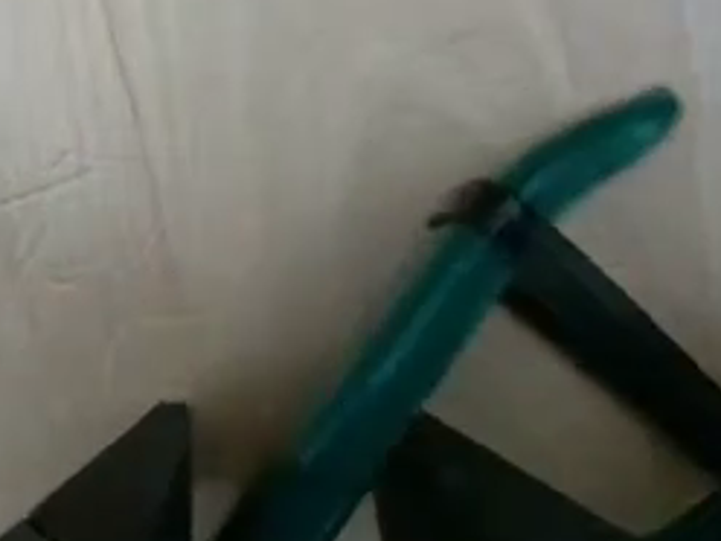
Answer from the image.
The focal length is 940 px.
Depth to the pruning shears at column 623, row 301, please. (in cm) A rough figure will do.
Approximately 10 centimeters.
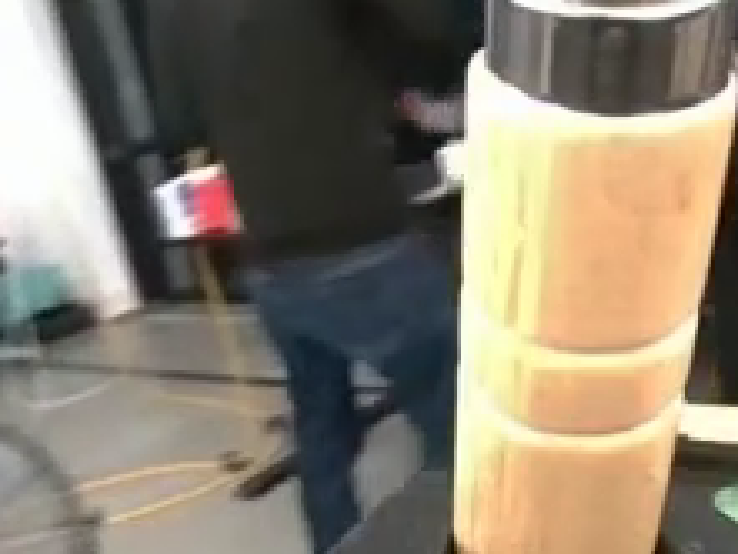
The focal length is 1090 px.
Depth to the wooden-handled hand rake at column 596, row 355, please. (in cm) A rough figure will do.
Approximately 8 centimeters.
